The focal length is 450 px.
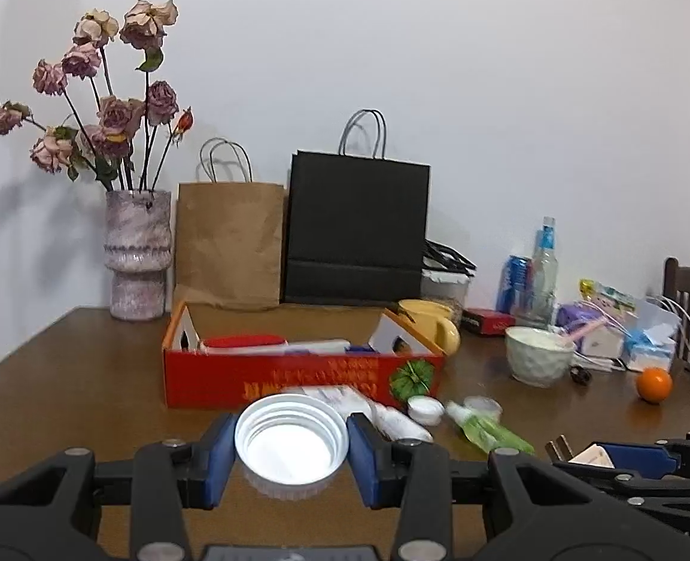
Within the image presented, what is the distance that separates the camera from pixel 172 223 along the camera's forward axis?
0.835m

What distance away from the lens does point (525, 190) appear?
96.6 cm

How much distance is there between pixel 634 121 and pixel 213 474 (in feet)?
4.293

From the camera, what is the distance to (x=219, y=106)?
82.5 cm

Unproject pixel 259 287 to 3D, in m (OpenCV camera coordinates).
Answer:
(-0.158, 0.012, 0.818)

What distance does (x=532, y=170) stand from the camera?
961mm

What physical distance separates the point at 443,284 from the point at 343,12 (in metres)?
0.603

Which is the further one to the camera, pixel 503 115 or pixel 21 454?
pixel 503 115

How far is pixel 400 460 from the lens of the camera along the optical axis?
10.6 cm

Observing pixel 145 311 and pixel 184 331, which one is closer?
pixel 184 331

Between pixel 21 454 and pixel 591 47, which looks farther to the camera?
pixel 591 47

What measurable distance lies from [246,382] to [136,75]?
2.291 feet

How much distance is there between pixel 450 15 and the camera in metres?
0.865

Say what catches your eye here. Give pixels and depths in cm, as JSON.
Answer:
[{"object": "red cardboard box", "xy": [295, 378], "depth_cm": 48.2}, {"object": "white round lid", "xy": [290, 446], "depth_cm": 13.6}]

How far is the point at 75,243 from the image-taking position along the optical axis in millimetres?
818

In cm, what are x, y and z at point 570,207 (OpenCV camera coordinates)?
(55.6, -18.5, 99.2)

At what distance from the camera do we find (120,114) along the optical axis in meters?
0.602

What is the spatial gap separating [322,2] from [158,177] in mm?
509
